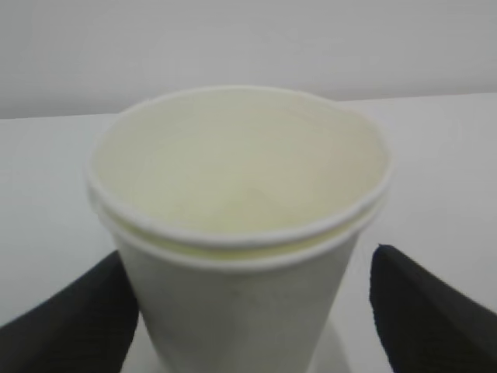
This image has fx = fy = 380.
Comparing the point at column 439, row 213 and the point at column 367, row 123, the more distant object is the point at column 367, row 123.
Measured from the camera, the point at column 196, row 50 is thirty-one centimetres away.
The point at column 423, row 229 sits twenty centimetres from the camera.
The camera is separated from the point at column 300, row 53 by thirty-three centimetres.
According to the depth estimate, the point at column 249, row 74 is thirty-four centimetres from the camera.
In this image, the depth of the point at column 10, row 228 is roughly nineteen centimetres.
